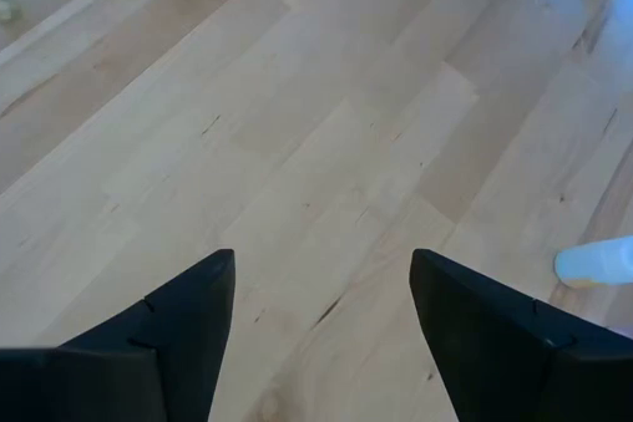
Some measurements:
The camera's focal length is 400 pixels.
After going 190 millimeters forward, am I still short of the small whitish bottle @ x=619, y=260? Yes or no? no
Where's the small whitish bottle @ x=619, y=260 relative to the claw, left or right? right
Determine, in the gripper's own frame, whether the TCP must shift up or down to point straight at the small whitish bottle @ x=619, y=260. down
